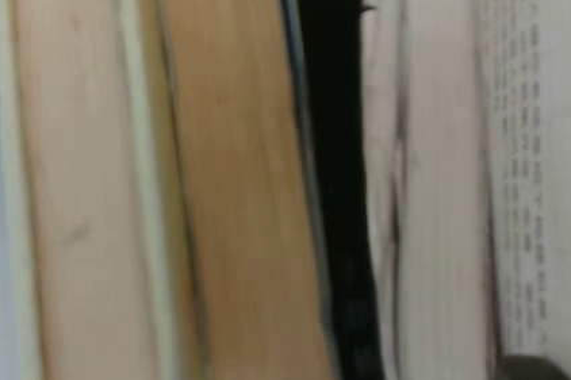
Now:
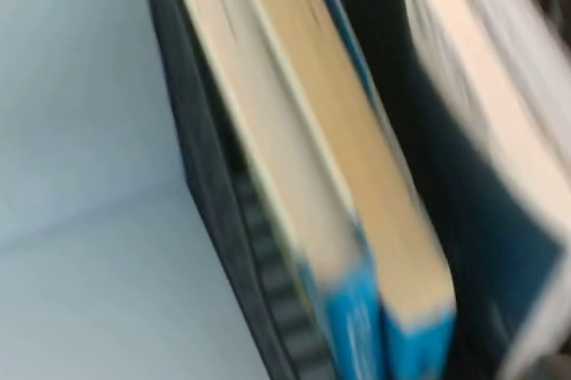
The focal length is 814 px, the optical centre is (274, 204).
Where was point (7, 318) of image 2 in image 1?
out of view
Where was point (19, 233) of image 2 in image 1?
out of view
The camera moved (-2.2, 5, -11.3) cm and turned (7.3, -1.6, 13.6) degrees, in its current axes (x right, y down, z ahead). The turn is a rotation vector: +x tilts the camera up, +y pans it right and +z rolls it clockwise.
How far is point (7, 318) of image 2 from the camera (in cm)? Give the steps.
Same point in image 1: out of view, so can't triangulate
Estimated depth: about 52.9 cm
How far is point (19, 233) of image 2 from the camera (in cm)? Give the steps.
Same point in image 1: out of view, so can't triangulate
Estimated depth: about 54.7 cm
